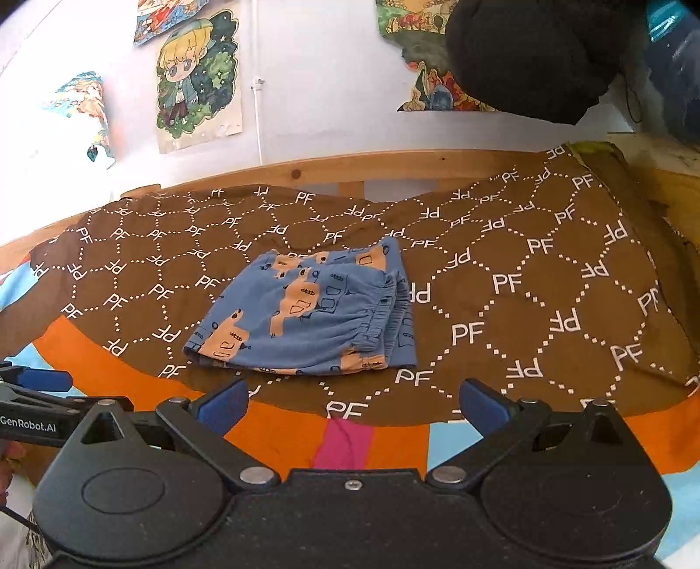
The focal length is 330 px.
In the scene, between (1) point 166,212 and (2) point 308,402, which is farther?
(1) point 166,212

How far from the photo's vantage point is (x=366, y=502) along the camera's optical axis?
0.050 metres

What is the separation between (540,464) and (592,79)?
460 mm

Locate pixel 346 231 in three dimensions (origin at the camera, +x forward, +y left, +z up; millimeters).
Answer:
(502, 13, 112)

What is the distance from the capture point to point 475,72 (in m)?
0.334

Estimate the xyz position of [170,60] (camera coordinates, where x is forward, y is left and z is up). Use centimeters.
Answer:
(55.5, 46.8, 61.5)

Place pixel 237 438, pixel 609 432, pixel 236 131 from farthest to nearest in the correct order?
pixel 236 131
pixel 237 438
pixel 609 432

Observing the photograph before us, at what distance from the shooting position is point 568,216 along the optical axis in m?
0.330

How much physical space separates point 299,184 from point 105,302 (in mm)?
410

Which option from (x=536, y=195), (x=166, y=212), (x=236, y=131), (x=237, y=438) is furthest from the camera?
(x=236, y=131)

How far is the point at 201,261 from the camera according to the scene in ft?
1.501

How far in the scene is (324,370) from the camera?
282 millimetres

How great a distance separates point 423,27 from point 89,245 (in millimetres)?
737

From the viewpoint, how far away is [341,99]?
57.5cm

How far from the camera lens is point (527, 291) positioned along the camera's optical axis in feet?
0.959

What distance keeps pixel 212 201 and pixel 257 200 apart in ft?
0.371

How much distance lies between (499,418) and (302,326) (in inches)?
9.76

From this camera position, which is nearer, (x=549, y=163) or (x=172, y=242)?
(x=549, y=163)

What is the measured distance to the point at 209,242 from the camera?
499 mm

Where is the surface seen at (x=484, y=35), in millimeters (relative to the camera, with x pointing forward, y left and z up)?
(292, -166, 347)

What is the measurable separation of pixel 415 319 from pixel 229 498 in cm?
29.0

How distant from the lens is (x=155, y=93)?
59.5 cm
